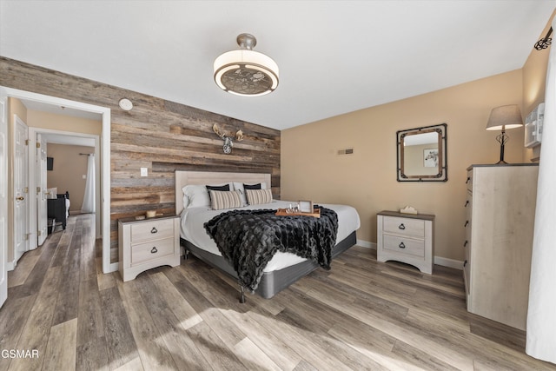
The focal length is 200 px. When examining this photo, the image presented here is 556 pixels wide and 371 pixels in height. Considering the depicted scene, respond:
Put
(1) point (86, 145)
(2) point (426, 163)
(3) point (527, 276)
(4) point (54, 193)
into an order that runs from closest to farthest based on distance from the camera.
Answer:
(3) point (527, 276)
(2) point (426, 163)
(4) point (54, 193)
(1) point (86, 145)

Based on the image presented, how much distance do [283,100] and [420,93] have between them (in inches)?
77.3

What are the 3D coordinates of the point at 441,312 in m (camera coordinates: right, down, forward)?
(1.44, 1.12, 1.79)

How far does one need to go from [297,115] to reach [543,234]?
3.35m

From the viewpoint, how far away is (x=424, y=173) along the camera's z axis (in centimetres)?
293

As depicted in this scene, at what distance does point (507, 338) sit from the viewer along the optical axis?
1500mm

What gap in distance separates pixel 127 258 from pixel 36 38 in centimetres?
223

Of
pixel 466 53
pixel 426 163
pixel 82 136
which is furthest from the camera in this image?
pixel 82 136

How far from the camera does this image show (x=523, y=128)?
2246mm

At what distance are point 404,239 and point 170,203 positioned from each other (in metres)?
3.40

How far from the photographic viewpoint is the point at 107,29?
1.66 metres

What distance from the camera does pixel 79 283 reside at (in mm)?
2277

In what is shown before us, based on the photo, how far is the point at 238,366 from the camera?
51.1 inches

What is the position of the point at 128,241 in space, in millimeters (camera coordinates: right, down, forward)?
(-1755, 651, 2387)

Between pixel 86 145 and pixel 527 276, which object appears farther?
pixel 86 145

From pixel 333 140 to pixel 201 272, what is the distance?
3.15 metres

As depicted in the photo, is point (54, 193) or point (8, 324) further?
point (54, 193)

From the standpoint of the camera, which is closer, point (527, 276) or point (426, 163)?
point (527, 276)

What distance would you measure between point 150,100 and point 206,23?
1843 mm

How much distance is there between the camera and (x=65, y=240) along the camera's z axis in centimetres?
390

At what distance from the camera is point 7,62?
6.72 ft

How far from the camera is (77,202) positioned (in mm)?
6961

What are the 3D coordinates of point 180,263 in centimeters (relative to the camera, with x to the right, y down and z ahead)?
(-136, 109, 285)
